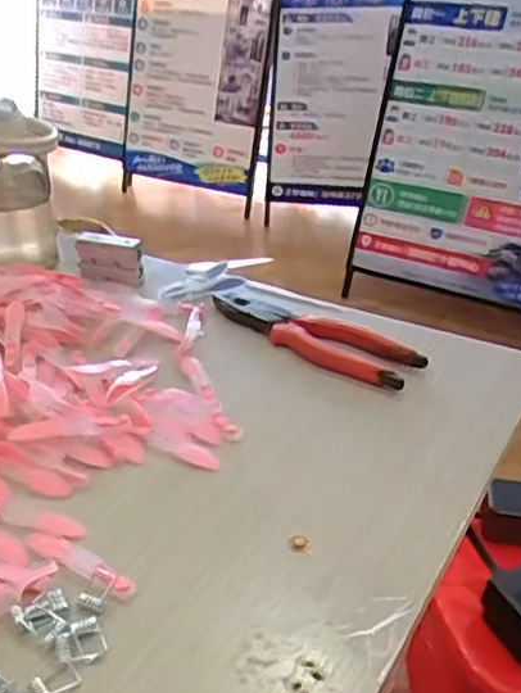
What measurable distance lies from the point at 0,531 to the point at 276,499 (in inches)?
6.30

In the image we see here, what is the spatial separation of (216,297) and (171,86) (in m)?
2.199

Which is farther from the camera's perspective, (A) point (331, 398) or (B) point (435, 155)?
(B) point (435, 155)

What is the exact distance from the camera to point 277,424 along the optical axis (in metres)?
0.472

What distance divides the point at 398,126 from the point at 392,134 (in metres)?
0.022

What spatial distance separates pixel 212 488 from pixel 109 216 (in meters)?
2.587

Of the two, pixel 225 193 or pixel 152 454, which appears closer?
pixel 152 454

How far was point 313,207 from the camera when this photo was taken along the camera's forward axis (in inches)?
92.42

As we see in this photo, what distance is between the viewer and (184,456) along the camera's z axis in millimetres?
446

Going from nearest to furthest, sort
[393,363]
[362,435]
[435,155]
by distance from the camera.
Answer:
[362,435], [393,363], [435,155]

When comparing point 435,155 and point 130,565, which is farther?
point 435,155

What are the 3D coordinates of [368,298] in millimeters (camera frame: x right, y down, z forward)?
(287, -124, 1978)

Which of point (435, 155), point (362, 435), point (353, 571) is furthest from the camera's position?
point (435, 155)

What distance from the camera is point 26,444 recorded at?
445mm

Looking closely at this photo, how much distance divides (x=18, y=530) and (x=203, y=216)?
7.678ft

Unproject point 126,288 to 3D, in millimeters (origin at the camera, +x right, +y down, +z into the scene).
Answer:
(-115, -49, 618)

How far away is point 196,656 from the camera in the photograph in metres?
0.336

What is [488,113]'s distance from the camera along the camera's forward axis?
1792mm

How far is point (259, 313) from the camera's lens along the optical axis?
56.9 cm

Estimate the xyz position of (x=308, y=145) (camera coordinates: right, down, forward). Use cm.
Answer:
(14.4, -61.1, 231.4)

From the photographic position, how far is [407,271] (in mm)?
1903

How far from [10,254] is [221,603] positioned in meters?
0.426

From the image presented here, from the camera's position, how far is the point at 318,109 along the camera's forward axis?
7.642 ft
